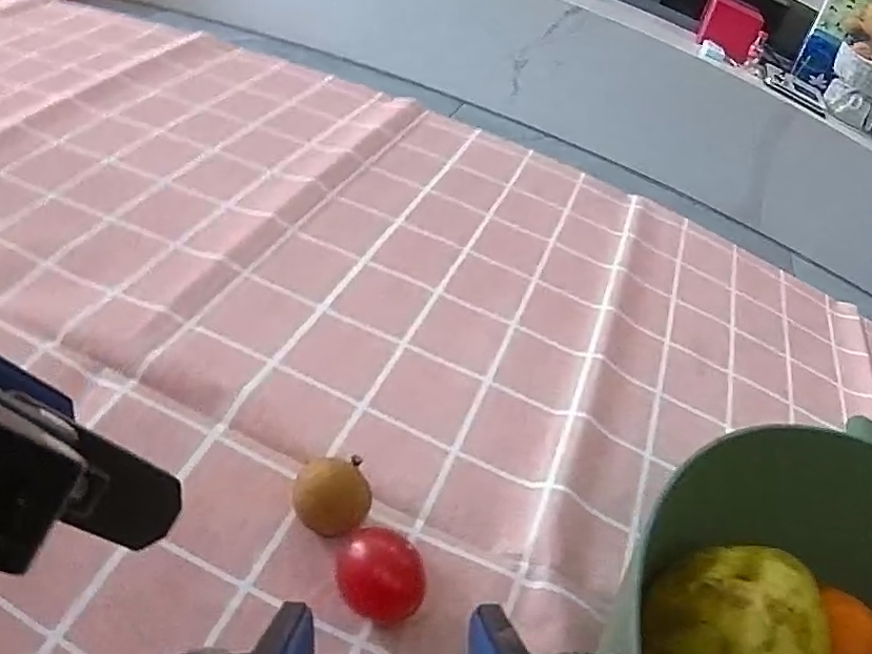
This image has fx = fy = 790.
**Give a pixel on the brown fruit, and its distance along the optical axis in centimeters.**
[331, 496], 24 centimeters

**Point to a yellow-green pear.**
[738, 621]

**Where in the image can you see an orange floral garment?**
I don't see any orange floral garment in this image.

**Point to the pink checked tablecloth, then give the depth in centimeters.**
[300, 231], 38 centimeters

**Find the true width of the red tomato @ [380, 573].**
I'd put it at 3 centimeters.

